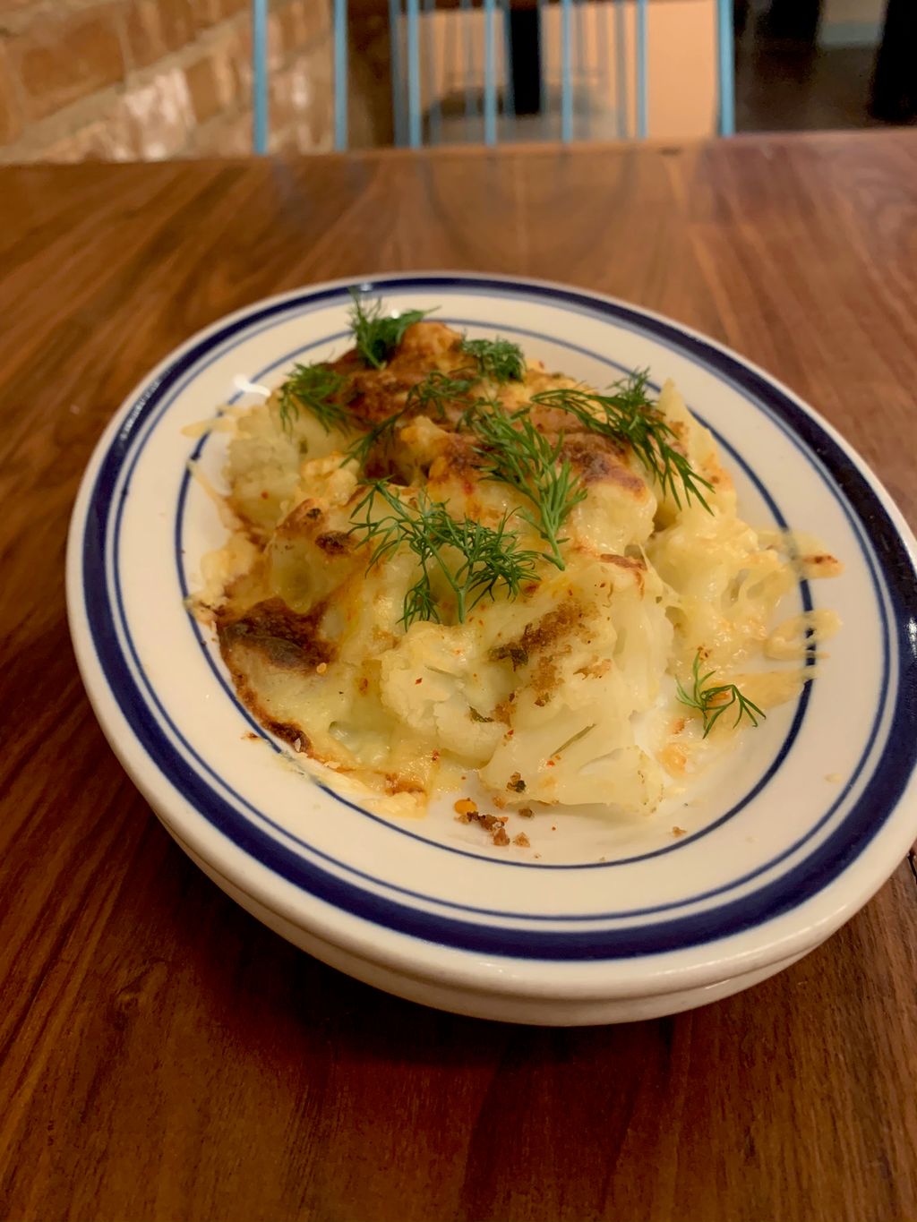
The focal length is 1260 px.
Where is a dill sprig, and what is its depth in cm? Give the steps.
Position in the image: (441, 551)
Endpoints: (351, 515), (537, 578)
Span in the image = √((537 − 351)² + (578 − 515)²) = 196 px
Actual span ≈ 4.5 cm
Depth = focal length × actual span ÷ span in the image = 1260 × 4.5 ÷ 196 = 28.9 cm
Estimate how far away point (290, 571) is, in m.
0.310
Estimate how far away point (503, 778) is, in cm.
27.3
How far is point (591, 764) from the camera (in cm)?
27.2
